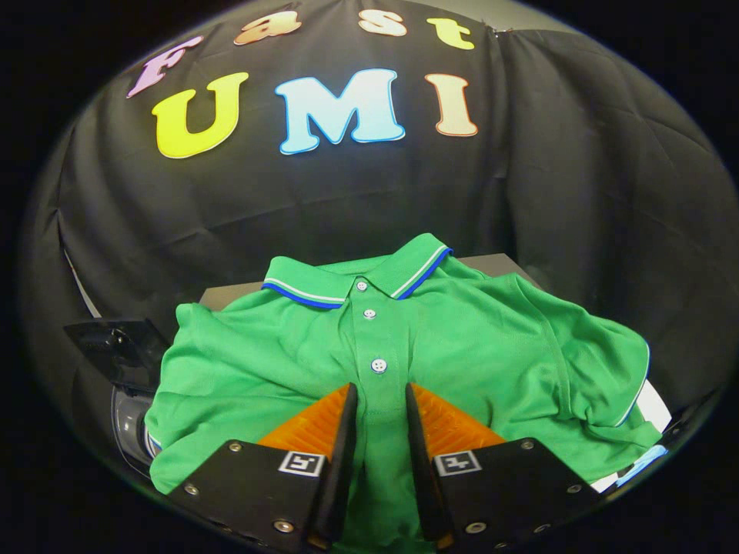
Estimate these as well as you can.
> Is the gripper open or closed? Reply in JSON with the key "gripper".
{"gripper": "open"}
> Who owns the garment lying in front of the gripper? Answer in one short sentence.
The photo can't tell me who owns it.
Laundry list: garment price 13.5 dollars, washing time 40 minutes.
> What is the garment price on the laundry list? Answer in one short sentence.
The garment price is 13.5 dollars.
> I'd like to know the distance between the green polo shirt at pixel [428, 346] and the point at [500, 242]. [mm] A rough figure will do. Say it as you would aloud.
eight hundred eighty-nine millimetres
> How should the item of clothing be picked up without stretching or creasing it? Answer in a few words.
Grip gently and lift slowly.
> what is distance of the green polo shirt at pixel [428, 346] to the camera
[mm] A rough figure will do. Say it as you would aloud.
one hundred sixty-six millimetres
